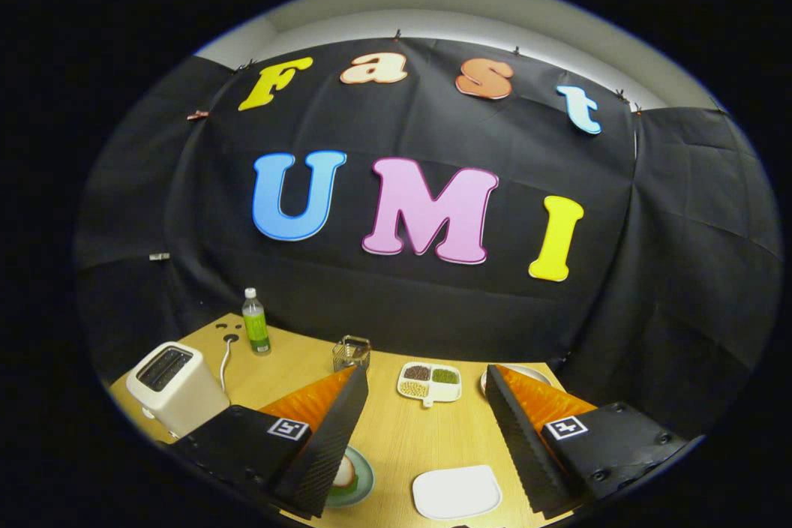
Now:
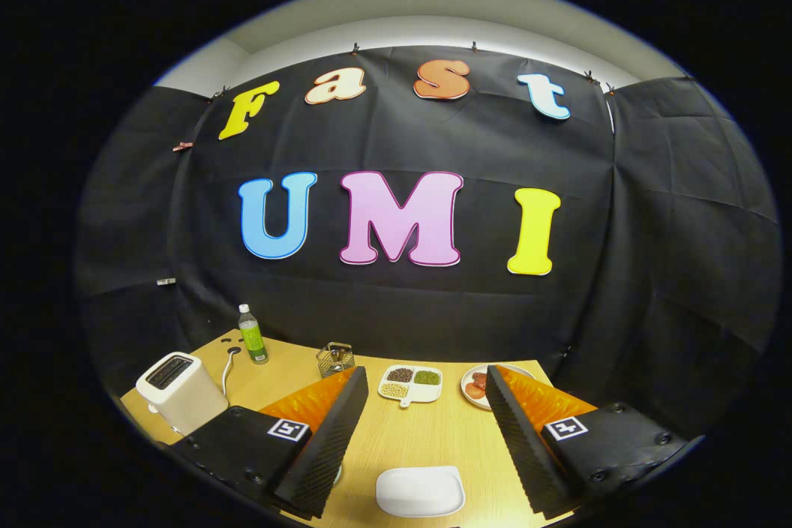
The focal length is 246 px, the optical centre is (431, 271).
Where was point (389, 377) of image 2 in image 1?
[406, 375]
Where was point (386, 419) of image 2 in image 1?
[408, 419]
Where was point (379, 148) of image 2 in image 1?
[416, 137]
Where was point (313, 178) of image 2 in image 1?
[341, 158]
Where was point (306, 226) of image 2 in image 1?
[328, 208]
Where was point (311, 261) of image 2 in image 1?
[328, 246]
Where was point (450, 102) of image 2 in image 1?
[490, 101]
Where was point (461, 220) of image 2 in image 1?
[491, 219]
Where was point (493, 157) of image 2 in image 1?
[528, 162]
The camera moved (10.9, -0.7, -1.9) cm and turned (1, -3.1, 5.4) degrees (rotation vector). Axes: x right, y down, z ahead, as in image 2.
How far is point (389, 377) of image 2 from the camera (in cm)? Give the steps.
Match in image 1: (406, 375)
Lens distortion: too large to triangulate
Estimated depth ≈ 60.2 cm
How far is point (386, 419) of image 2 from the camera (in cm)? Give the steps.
Match in image 1: (408, 419)
Lens distortion: too large to triangulate
Estimated depth ≈ 44.8 cm
